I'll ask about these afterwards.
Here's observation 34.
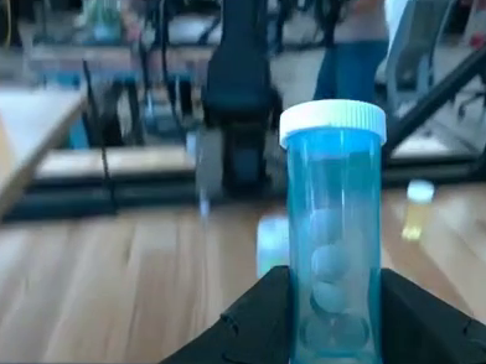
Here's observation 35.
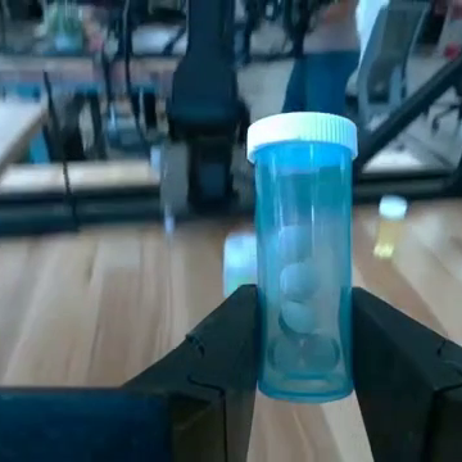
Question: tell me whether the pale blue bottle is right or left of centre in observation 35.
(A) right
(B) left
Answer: A

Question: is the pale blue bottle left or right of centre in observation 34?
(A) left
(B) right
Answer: B

